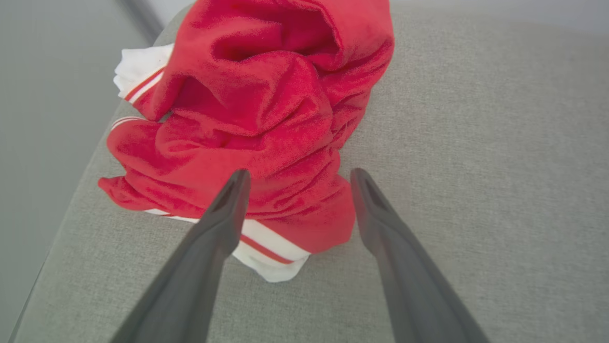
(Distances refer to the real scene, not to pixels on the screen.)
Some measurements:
- Tell me how far it is between the spot at x=510, y=324 and the spot at x=83, y=210.
- 320 millimeters
- Is the spot at x=229, y=148 nearer the camera than the spot at x=130, y=71, or is it the reverse?
- The nearer one is the spot at x=229, y=148.
- I need to know: is the spot at x=113, y=261 over 96 millimeters from the camera? Answer yes or no.
- yes
- Say how far the spot at x=113, y=261 is from the spot at x=373, y=219.
- Around 201 millimeters.
- Estimate the real-world distance between the spot at x=130, y=71 and the spot at x=229, y=148.
- They're about 140 millimeters apart.
- The spot at x=510, y=324 is how far from the camera?
- It's 153 millimeters away.
- What distance separates the spot at x=83, y=210 from the camera?
- 207 millimeters or so.
- So how far away from us is the spot at x=373, y=219 in this picture?
- Roughly 77 millimeters from the viewpoint.
